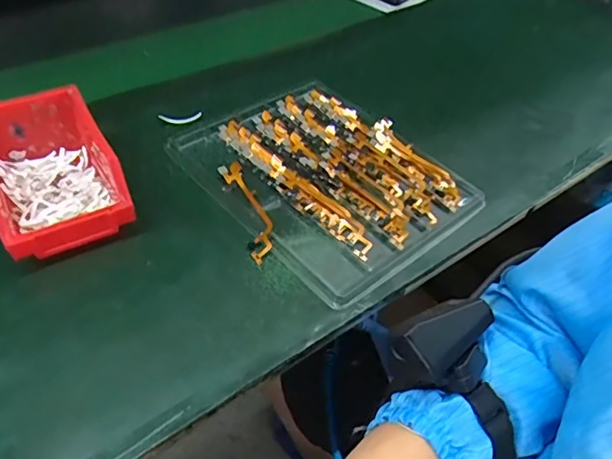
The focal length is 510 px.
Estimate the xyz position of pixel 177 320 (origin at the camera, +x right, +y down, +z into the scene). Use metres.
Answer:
(-0.105, 0.075, 0.418)

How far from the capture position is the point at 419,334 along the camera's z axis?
0.28m

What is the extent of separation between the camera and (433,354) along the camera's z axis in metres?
0.28

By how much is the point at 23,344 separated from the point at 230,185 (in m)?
0.24

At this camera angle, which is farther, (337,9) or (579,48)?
(337,9)

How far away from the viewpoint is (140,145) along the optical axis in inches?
22.04

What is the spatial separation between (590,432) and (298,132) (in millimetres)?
438

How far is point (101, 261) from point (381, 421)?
0.942 ft

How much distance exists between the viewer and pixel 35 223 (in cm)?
46.7

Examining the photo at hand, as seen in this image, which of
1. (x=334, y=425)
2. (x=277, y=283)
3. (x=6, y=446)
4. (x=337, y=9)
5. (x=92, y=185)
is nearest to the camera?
(x=6, y=446)

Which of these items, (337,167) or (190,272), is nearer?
(190,272)

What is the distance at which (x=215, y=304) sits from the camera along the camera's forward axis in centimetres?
43.4

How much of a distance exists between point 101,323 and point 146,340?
4.1cm

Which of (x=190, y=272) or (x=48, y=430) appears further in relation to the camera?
(x=190, y=272)

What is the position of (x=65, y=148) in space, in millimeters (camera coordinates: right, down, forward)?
(-249, -83, 534)

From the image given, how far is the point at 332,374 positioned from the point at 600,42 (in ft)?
2.33

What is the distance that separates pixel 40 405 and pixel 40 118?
0.937ft

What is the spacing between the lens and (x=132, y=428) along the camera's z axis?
1.160ft

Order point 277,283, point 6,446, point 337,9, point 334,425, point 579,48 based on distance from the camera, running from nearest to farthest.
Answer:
1. point 6,446
2. point 277,283
3. point 334,425
4. point 579,48
5. point 337,9

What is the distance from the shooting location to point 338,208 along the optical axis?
20.17 inches

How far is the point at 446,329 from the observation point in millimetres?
294

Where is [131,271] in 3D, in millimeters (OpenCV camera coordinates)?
(-152, 37, 446)

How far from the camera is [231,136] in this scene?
1.898 feet
